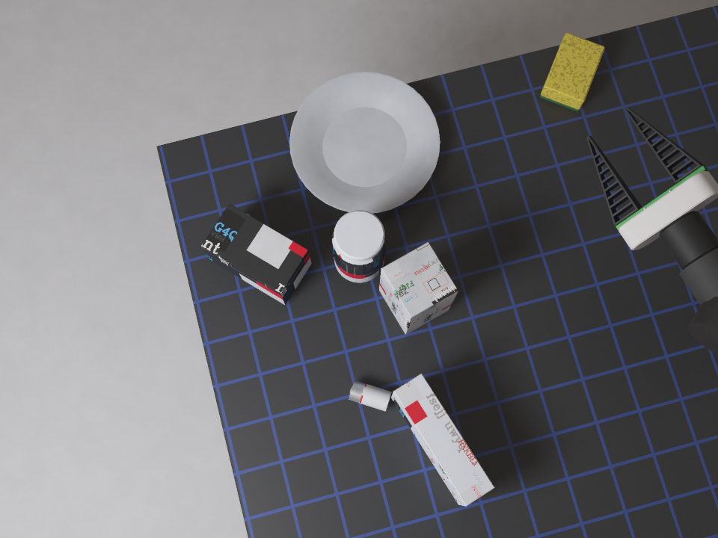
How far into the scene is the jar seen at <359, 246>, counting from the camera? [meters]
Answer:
The depth is 1.14 m.
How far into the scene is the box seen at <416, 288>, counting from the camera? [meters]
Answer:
The depth is 1.12 m.
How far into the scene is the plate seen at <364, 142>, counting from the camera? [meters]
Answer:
The depth is 1.30 m.
